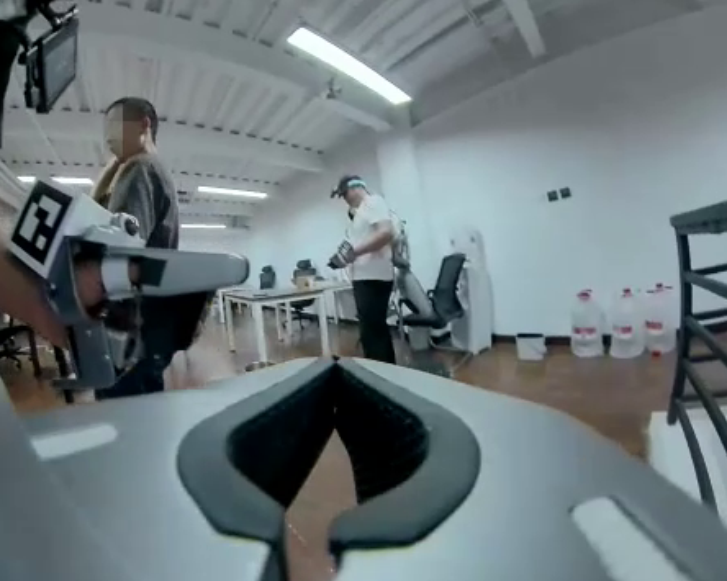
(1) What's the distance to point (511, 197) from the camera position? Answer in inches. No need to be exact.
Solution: 86 inches.
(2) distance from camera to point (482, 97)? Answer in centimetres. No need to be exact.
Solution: 204 centimetres.
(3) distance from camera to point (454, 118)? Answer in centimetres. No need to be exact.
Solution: 230 centimetres.
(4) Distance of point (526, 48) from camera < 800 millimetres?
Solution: No.
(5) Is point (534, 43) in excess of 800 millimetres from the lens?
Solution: Yes.
